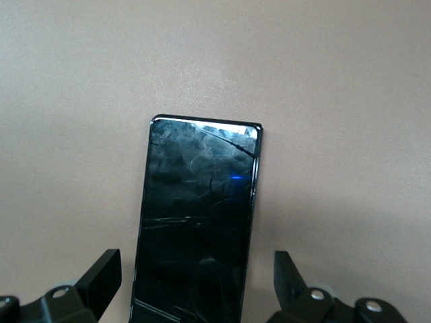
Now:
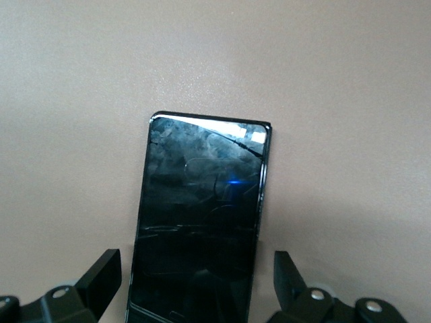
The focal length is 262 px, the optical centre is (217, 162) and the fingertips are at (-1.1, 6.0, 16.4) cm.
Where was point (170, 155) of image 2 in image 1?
[169, 154]
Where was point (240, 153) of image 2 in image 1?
[233, 152]
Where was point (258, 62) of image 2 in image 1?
[250, 68]
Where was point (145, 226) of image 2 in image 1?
[149, 219]
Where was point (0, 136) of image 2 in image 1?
[12, 139]
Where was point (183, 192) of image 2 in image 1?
[182, 189]
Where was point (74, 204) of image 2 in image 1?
[81, 201]
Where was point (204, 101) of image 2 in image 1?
[200, 104]
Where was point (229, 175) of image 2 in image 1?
[223, 172]
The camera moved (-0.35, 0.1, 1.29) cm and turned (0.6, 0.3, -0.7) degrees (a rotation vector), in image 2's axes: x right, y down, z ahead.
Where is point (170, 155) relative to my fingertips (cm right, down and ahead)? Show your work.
Same point in image 1: (169, 154)
Lens distortion: small
Corrected for the turn = (169, 154) rotated by (-0.6, -0.3, 0.7) degrees = (168, 156)
Parallax in x = 168 - 170 = -2 px, too small to triangulate
Depth by eye ≈ 15.8 cm
Right of the camera = (x - centre x) · depth / focal length = (170 - 217) · 15.8 / 262 = -2.8 cm
Down from the camera = (y - centre y) · depth / focal length = (155 - 162) · 15.8 / 262 = -0.4 cm
Offset = (right, down, depth) - fingertips = (-2.8, -0.4, 15.8) - (-1.1, 6.0, 16.4) = (-1.7, -6.4, -0.6) cm
Between the fingers? no
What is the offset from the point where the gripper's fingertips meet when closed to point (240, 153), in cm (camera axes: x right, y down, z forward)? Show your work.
Same point in image 1: (233, 152)
Lens distortion: small
Corrected for the turn = (233, 152) rotated by (-0.6, -0.3, 0.7) degrees = (232, 155)
Parallax in x = 232 - 240 = -8 px, too small to triangulate
Depth by eye ≈ 15.4 cm
Right of the camera = (x - centre x) · depth / focal length = (240 - 217) · 15.4 / 262 = 1.4 cm
Down from the camera = (y - centre y) · depth / focal length = (153 - 162) · 15.4 / 262 = -0.5 cm
Offset = (right, down, depth) - fingertips = (1.4, -0.5, 15.4) - (-1.1, 6.0, 16.4) = (2.5, -6.5, -1.0) cm
Between the fingers? no
